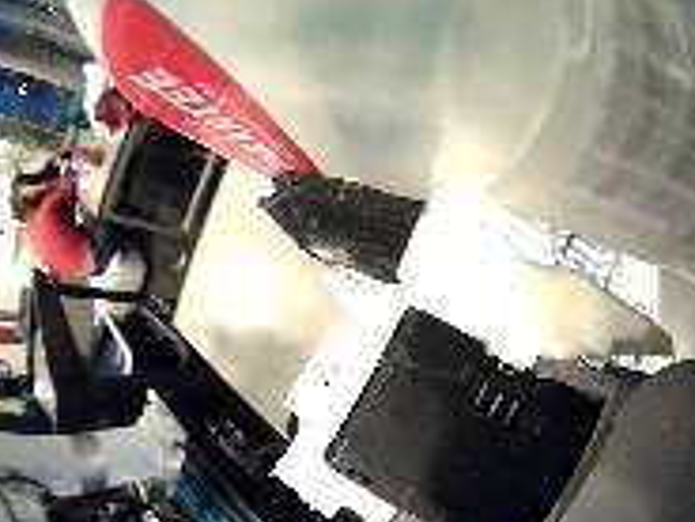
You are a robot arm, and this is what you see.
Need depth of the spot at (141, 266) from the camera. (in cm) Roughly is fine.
164
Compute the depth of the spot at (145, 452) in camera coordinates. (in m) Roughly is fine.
0.33
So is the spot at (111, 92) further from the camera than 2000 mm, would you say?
no
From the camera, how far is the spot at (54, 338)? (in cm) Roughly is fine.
51
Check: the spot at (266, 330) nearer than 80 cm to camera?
yes
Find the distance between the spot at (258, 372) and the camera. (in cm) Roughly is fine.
39
